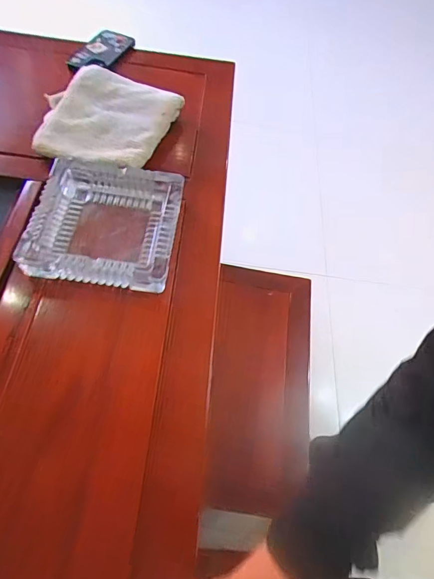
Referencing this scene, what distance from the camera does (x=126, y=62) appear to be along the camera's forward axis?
30.73 inches

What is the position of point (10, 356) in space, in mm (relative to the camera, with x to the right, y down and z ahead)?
(-240, 78, 444)

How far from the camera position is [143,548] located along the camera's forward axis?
1.541 feet

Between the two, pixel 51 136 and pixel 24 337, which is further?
pixel 51 136

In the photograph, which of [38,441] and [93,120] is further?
[93,120]

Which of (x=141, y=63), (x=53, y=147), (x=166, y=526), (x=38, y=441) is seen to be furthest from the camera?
(x=141, y=63)

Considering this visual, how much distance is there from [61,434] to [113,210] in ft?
0.980

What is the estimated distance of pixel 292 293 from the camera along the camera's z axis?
86.8cm

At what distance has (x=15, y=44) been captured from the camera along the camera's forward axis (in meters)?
0.815

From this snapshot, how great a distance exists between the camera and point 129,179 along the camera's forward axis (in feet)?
1.762

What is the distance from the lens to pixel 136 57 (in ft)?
2.589

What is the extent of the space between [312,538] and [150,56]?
967 mm

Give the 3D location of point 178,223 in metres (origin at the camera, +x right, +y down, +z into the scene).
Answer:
(-0.053, -0.090, 0.522)

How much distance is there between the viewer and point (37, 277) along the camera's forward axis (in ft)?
1.524

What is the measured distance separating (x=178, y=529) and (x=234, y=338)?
0.412 metres

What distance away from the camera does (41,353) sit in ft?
1.486

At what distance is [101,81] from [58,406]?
0.524 m

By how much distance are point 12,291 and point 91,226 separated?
132mm

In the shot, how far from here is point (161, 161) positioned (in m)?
0.618

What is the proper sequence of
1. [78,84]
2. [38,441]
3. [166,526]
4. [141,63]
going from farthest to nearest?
[141,63] > [78,84] > [166,526] > [38,441]

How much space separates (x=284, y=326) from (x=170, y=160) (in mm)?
441

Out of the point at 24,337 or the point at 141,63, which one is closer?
the point at 24,337

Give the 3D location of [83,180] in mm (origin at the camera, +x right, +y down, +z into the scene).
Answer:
(-192, -156, 548)
